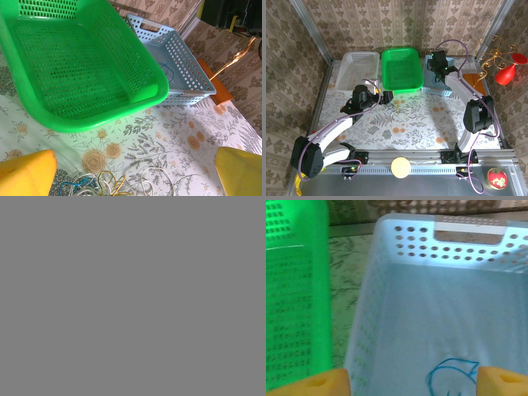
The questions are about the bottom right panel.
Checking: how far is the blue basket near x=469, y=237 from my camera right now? I'd say 30.8 centimeters.
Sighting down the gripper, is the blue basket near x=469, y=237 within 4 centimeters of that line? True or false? false
